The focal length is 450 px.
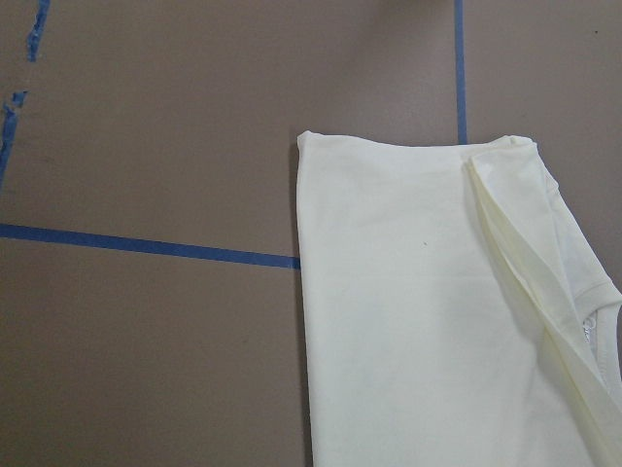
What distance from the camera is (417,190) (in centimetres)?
41.7

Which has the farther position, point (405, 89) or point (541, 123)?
point (541, 123)

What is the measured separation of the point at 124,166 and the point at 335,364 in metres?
0.23

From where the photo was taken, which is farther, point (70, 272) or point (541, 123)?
point (541, 123)

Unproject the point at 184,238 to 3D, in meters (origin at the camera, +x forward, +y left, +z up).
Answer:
(0.360, 0.101, -0.002)

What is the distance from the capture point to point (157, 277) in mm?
349

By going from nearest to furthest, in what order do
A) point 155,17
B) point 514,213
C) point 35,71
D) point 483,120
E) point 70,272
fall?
point 70,272 → point 35,71 → point 155,17 → point 514,213 → point 483,120

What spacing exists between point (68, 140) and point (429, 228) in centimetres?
31.2

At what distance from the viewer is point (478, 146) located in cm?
44.0

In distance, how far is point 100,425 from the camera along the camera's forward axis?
12.41 inches

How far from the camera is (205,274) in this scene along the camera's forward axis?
358mm

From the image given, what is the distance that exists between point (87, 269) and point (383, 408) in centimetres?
25.2

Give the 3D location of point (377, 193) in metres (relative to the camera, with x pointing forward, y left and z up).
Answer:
(0.407, -0.059, 0.039)

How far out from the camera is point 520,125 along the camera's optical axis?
47.6 cm

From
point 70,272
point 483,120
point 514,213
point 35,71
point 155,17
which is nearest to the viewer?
point 70,272

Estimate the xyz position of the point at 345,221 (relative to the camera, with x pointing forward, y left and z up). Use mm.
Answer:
(394, -30, 13)

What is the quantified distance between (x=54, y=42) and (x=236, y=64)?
150mm

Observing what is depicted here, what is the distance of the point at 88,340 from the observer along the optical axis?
32.7 centimetres

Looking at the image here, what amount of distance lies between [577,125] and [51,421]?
0.56m

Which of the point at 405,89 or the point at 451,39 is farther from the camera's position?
the point at 451,39

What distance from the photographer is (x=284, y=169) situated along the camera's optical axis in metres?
0.40

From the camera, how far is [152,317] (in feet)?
1.12

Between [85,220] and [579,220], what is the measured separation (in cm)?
46.5
